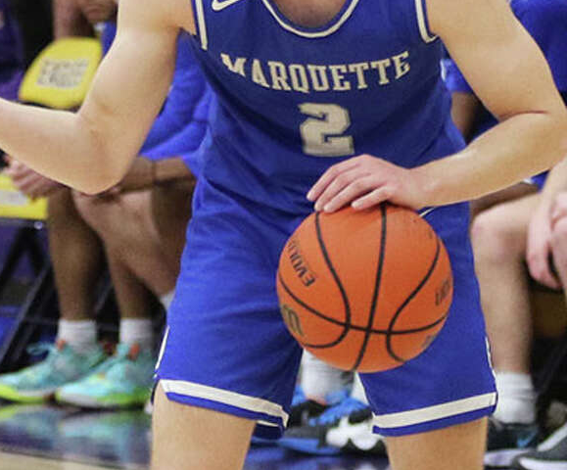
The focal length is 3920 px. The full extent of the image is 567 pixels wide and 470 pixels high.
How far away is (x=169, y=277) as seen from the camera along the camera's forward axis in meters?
12.9

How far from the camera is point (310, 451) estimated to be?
11818 mm

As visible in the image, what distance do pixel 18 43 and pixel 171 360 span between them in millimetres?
10414

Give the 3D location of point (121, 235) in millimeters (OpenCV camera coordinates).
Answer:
(-536, 2, 13002)

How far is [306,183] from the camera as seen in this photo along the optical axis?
6.51 m

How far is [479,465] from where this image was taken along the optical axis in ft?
20.6

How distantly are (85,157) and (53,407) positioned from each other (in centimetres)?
727

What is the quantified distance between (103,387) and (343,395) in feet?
4.71

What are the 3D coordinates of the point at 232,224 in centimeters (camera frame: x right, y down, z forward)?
(-8, -2, 649)

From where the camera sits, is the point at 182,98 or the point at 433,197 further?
the point at 182,98

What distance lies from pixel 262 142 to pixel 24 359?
832cm

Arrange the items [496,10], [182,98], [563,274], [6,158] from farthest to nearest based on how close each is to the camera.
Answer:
1. [6,158]
2. [182,98]
3. [563,274]
4. [496,10]

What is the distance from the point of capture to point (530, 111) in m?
6.20

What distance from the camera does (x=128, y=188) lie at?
12765 mm

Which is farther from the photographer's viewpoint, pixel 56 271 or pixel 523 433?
pixel 56 271

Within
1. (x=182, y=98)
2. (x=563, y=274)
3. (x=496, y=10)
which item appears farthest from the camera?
(x=182, y=98)

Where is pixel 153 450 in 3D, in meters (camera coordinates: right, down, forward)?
(-0.21, 0.34, 6.26)

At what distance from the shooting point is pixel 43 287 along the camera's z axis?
14.8 m

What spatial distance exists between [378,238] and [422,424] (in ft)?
1.18

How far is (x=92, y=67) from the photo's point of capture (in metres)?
14.5

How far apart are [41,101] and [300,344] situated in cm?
833

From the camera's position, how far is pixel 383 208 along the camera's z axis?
19.9ft
